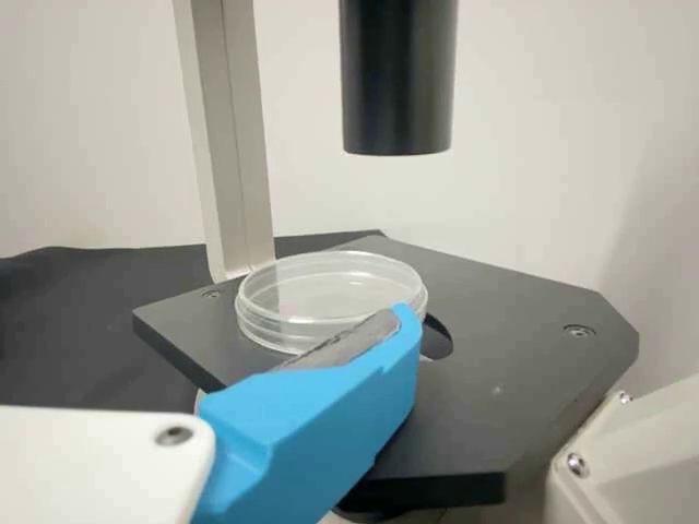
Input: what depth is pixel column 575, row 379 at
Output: 16.5 centimetres
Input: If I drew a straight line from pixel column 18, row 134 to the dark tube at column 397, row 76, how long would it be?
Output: 89.4 centimetres
